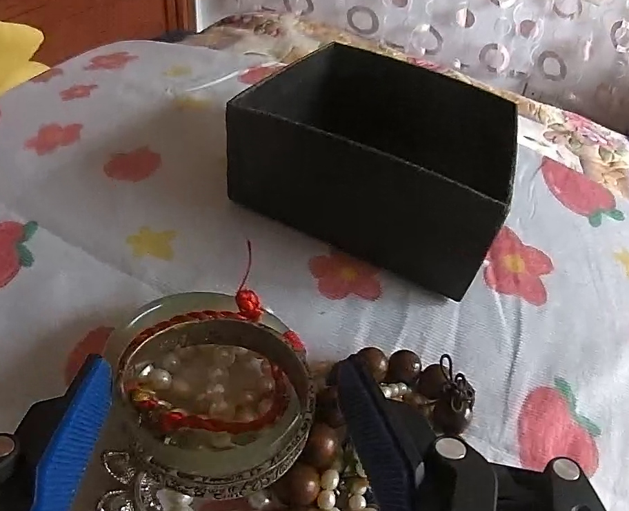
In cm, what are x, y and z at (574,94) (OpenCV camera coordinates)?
(127.5, -73.5, 163.9)

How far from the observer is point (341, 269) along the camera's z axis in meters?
0.19

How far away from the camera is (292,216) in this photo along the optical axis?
0.20m

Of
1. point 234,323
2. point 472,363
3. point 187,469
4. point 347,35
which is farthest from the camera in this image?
point 347,35

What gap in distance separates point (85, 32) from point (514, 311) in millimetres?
1067

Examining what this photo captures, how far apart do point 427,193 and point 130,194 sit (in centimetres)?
15.2

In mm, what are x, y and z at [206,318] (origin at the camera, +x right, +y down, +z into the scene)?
(-35, 21, 136)

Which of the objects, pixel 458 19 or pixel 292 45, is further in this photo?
pixel 458 19

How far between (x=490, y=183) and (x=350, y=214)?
0.372 feet

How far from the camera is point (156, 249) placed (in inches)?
7.35

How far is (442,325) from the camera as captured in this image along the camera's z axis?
0.18 metres

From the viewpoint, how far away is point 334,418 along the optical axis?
0.411ft

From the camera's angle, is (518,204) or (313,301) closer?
(313,301)

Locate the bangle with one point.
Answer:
[221,412]

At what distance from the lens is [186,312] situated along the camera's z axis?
0.14 m

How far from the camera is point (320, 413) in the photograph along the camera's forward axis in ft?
0.41

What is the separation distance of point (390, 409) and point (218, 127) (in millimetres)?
229

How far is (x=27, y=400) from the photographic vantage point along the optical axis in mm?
124
